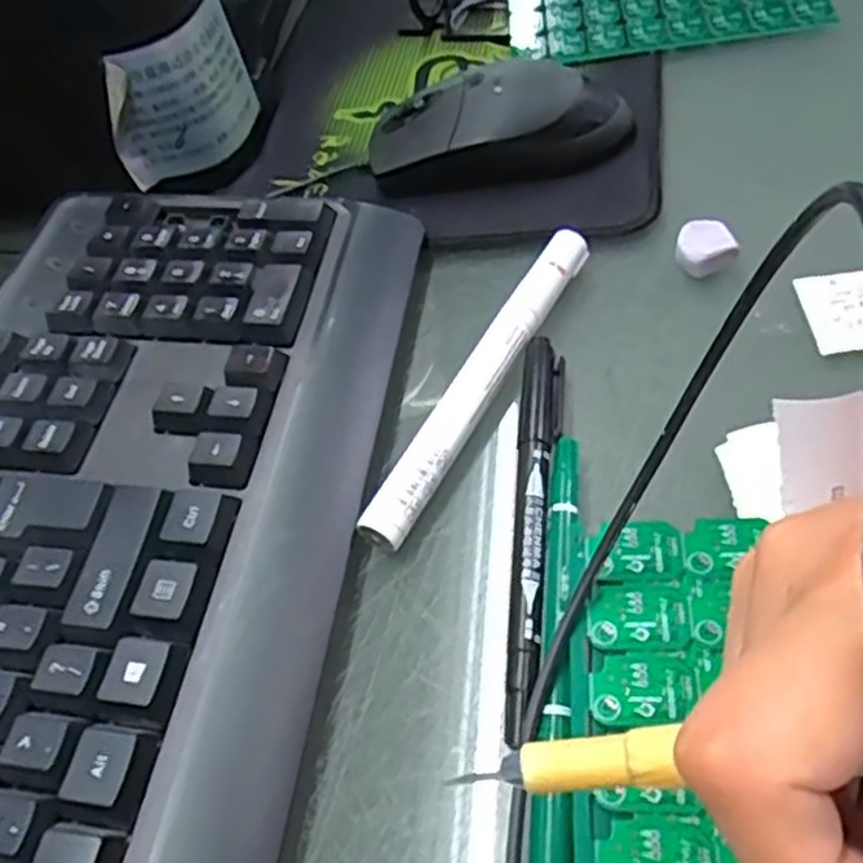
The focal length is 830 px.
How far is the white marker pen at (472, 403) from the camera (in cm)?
28.8
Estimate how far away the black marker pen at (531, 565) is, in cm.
25.6
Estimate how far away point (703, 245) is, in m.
0.30
